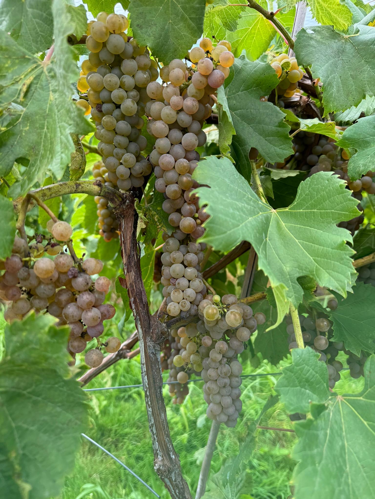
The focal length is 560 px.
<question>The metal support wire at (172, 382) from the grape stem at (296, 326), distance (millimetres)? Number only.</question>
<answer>246</answer>
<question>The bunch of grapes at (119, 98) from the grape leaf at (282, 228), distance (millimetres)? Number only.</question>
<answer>175</answer>
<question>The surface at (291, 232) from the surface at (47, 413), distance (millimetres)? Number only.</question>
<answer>236</answer>
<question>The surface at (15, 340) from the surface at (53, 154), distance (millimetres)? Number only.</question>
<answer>142</answer>
